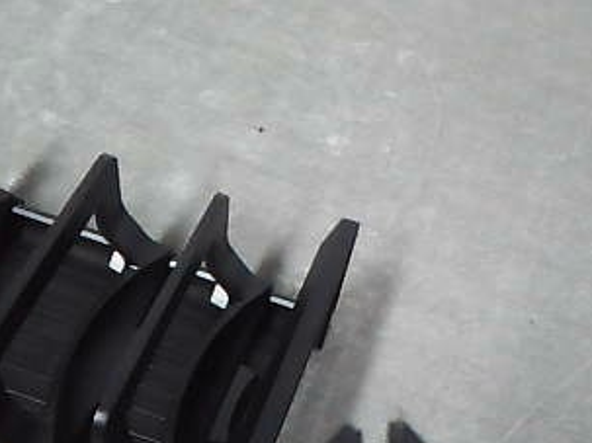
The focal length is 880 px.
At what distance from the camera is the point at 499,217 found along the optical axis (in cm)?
45.5

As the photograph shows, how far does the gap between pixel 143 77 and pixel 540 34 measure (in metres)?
0.252

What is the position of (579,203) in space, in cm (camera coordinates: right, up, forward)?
(15.4, 1.0, 46.8)

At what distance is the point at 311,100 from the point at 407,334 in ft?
0.508

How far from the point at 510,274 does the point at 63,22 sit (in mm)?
279

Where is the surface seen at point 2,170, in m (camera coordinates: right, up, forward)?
(-0.138, 0.024, 0.431)

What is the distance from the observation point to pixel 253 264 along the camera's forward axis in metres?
0.416

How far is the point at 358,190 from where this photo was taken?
454 mm

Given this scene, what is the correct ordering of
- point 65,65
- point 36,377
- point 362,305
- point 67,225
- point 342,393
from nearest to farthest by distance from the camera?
point 67,225, point 36,377, point 342,393, point 362,305, point 65,65

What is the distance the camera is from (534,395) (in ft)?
1.277

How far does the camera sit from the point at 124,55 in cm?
49.2

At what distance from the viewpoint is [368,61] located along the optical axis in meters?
0.517

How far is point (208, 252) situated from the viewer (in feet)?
1.143

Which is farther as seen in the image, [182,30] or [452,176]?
[182,30]

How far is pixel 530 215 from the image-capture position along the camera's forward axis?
1.503ft

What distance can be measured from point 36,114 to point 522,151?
0.849ft

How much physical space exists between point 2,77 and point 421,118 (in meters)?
0.221

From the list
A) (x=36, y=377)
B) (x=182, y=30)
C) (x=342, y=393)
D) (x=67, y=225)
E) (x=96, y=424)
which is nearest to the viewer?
(x=96, y=424)

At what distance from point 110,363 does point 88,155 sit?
0.128 m

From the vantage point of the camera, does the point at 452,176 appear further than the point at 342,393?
Yes

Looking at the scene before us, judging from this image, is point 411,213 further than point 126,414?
Yes

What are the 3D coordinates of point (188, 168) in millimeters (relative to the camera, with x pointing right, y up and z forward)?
(-53, 26, 448)

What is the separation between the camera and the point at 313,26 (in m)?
0.531
